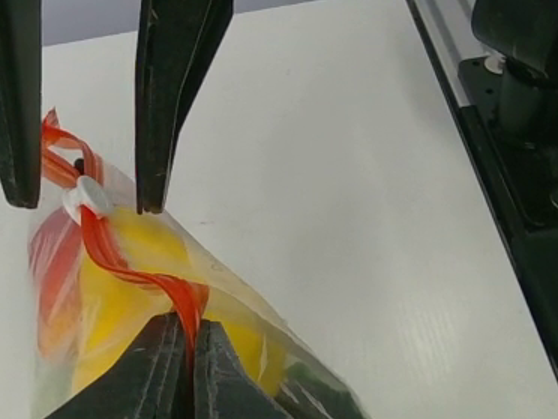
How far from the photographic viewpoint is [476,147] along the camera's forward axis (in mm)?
537

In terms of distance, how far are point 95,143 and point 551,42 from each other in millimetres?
378

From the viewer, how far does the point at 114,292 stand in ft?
0.57

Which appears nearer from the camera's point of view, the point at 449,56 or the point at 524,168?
the point at 524,168

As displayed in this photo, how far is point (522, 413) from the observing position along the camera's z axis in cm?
38.7

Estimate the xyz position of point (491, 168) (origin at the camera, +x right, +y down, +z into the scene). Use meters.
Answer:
(0.160, -0.030, 0.518)

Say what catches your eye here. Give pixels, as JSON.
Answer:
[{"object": "zipper", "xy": [131, 266]}]

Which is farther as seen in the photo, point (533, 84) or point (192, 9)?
point (533, 84)

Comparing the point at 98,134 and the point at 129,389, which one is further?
the point at 98,134

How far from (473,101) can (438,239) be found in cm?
14.8

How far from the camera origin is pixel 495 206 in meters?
0.50

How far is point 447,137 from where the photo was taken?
55.4 cm

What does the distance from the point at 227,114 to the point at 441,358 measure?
299 mm

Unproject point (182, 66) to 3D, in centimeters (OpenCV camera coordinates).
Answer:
(-2.6, -3.8, 17.5)

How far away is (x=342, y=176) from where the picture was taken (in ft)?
1.75

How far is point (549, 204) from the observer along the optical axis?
0.49 metres

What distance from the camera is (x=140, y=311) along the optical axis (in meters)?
0.17

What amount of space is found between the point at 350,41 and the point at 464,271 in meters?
0.29
